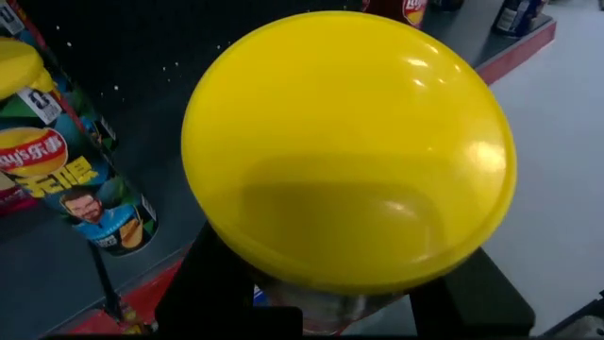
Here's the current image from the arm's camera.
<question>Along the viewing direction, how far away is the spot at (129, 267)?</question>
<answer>31.5 cm</answer>
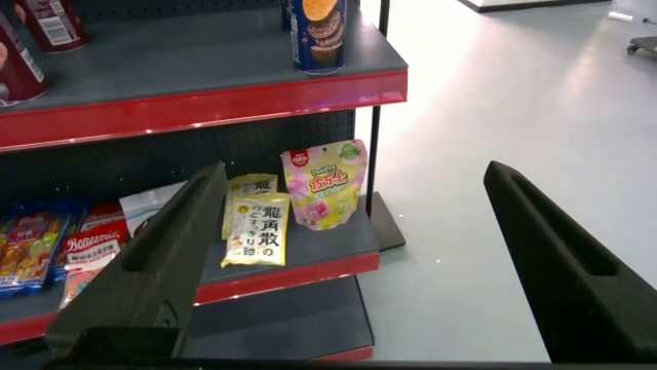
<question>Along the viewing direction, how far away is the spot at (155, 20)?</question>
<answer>59.1 cm</answer>
